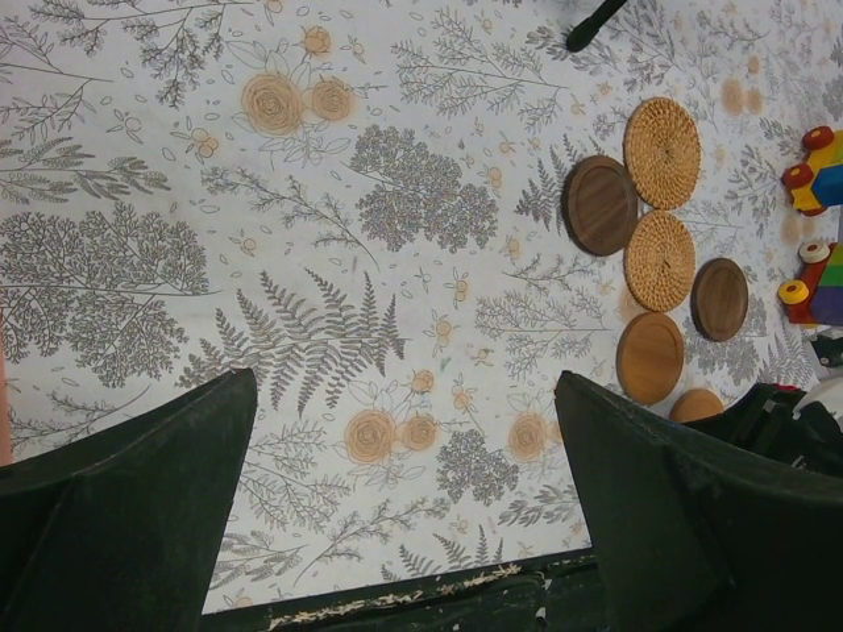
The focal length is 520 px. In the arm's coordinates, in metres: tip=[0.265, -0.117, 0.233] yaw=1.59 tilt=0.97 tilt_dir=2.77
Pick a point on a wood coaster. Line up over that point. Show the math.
Wood coaster: pixel (601, 200)
Where the gripper would land: (252, 346)
Error right in the image: about 0.300 m
Error up in the image: about 0.124 m
Image right, in the arm's axes = (cos(yaw), sin(yaw)) = (cos(1.59), sin(1.59)) = (-0.019, 1.000)
Image up, in the arm's axes = (-sin(yaw), cos(yaw)) = (-1.000, -0.019)
Move = error right * image right + error up * image up = 0.300 * (-0.019, 1.000) + 0.124 * (-1.000, -0.019) = (-0.130, 0.298) m
New position = tip + move = (0.265, -0.117) + (-0.130, 0.298) = (0.135, 0.181) m
Distance to move = sqrt((-0.130)^2 + 0.298^2) = 0.325 m
Lined up before the move (within 0.02 m)? 0.325 >= 0.02, so no
